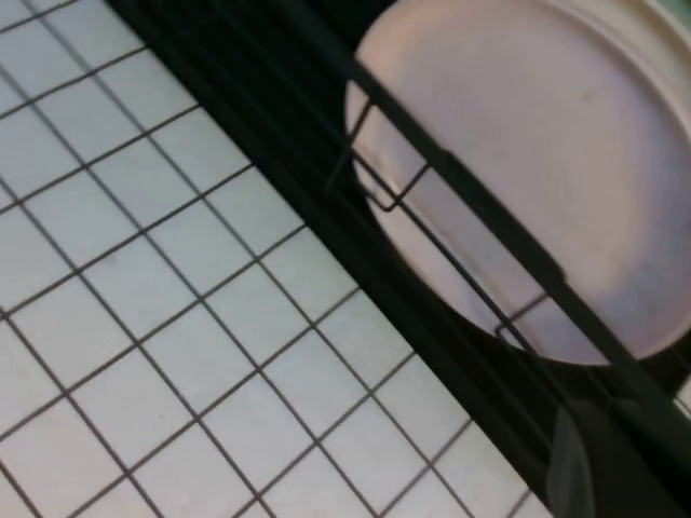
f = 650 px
The segment joining the plate at 518,139 and the spot at pixel 51,455 has a length of 27 cm.
The segment joining the spot at pixel 92,177 and the spot at pixel 293,175 has a length of 11 cm.
The segment joining the spot at pixel 286,356 and the spot at pixel 269,208 has a length of 9 cm.
The segment joining the spot at pixel 478,231 and the spot at pixel 22,56 has a length of 28 cm.
The plate at 518,139 has a depth from the camera of 33 cm.
Relative to the camera, the spot at pixel 293,175 sits at a depth of 40 cm.
